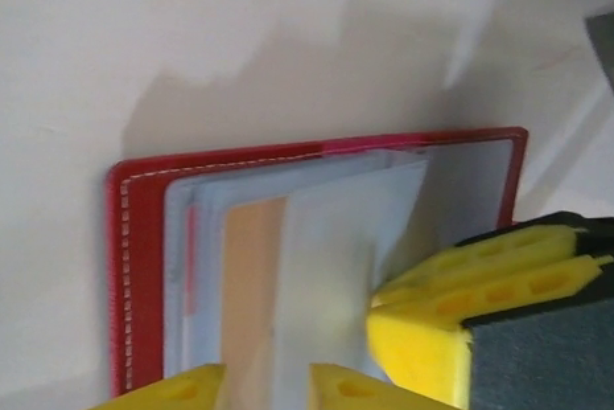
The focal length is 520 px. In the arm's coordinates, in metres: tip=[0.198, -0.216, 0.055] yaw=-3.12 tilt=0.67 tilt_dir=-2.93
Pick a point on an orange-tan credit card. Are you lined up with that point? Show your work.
Orange-tan credit card: pixel (252, 329)
Spot straight below the gripper: (175, 311)
Gap right in the image ~ 0.021 m
Gap up in the image ~ -0.012 m
Image right, in the arm's axes = (cos(yaw), sin(yaw)) = (cos(-3.12), sin(-3.12)) = (-1.000, -0.022)
Image up, in the arm's axes = (-sin(yaw), cos(yaw)) = (0.022, -1.000)
Move = gap right * image right + gap up * image up = 0.021 * (-1.000, -0.022) + (-0.012) * (0.022, -1.000) = (-0.021, 0.012) m
Target = tip + move = (0.198, -0.216) + (-0.021, 0.012) = (0.177, -0.204) m
Distance to move = sqrt((-0.021)**2 + 0.012**2) = 0.024 m
Lined up (within 0.02 m)? 0.024 >= 0.02, so no
